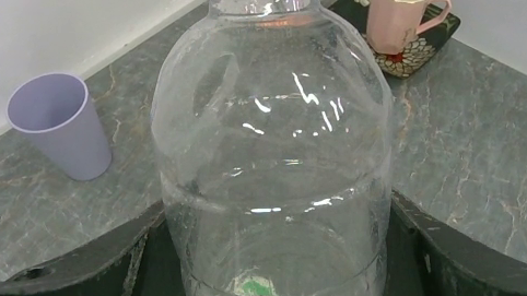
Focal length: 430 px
To reach the bottle @ (271,105) starting at the purple cup @ (50,109), which would be the wrong way to move in the image, left or right?
=> left
Does `assert z(the bottle @ (271,105)) <= z(the purple cup @ (50,109))` pass, with z the distance along the camera's optical axis?
=> yes
Is the purple cup @ (50,109)'s center x pixel coordinate greater than the bottle @ (271,105)'s?
=> no
